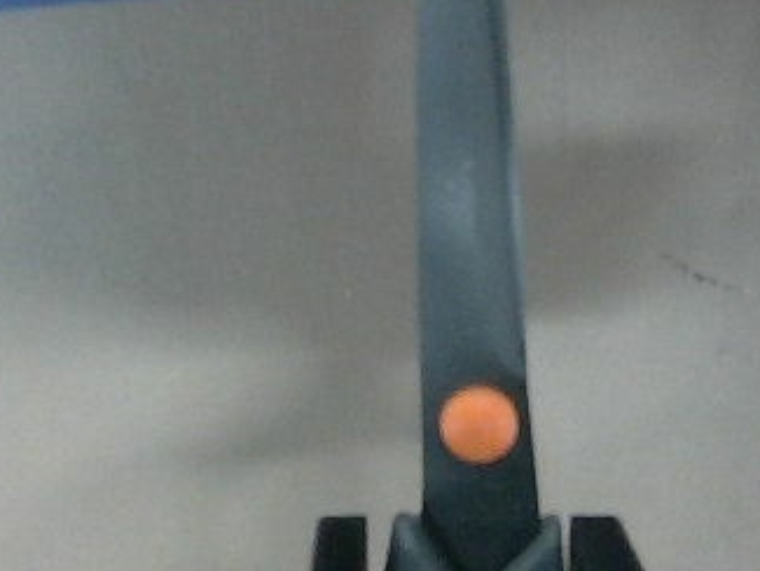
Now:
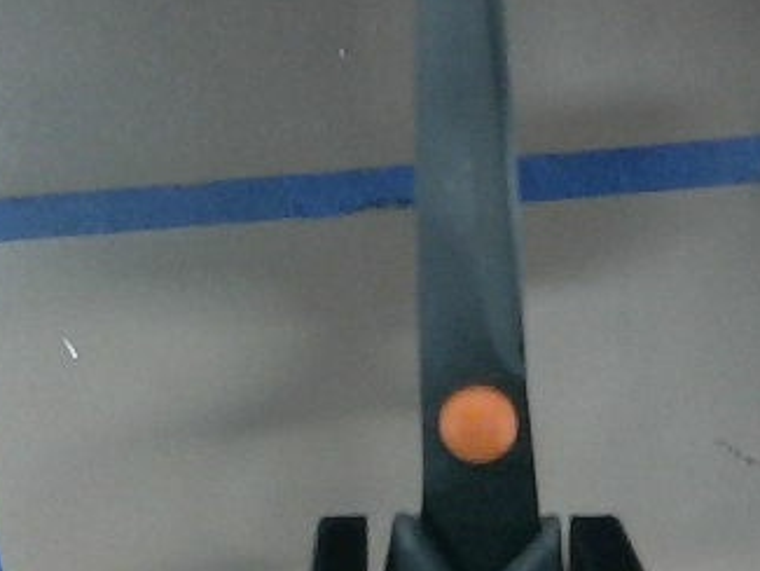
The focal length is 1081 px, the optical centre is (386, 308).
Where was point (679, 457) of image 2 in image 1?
[621, 265]
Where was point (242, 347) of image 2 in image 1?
[140, 141]
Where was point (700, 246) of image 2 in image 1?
[644, 20]
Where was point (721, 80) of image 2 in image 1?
out of view
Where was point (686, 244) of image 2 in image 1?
[628, 17]
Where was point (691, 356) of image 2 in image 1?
[634, 148]
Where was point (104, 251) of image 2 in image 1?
out of view
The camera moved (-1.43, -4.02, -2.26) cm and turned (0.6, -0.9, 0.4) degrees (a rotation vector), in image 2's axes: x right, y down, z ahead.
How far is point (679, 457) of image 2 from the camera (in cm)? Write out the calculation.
Match in image 1: (621, 265)
Lens distortion: small
With the camera's turn undone = (621, 265) rotated by (-0.6, 0.9, -0.4) degrees = (638, 274)
Shift in y = 274 - 457 = -183 px
Pixels from centre = 274 - 308 = -34 px
Depth = (focal length * move down - pixels from centre * move ahead) / shift = (1081 * (-4.02) - (-34) * (-2.26)) / (-183) = (-4345.62 - 76.84) / (-183) = -4422.46 / (-183) = 24.2 cm
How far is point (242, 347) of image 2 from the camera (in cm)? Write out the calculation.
Match in image 1: (140, 141)
Lens distortion: small
With the camera's turn undone = (140, 141) rotated by (-0.6, 0.9, -0.4) degrees = (157, 155)
Shift in y = 155 - 347 = -192 px
Pixels from centre = 155 - 308 = -153 px
Depth = (focal length * move down - pixels from centre * move ahead) / shift = (1081 * (-4.02) - (-153) * (-2.26)) / (-192) = (-4345.62 - 345.78) / (-192) = -4691.4 / (-192) = 24.4 cm
